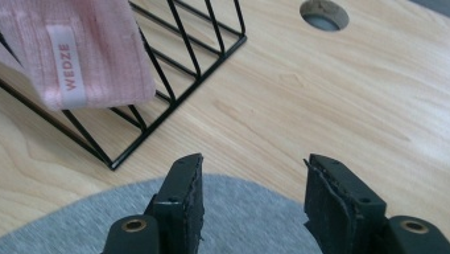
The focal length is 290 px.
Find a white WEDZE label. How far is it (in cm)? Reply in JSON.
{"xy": [66, 58], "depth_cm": 14.0}
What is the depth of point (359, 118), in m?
0.225
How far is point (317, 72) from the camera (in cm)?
24.4
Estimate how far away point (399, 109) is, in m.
0.233
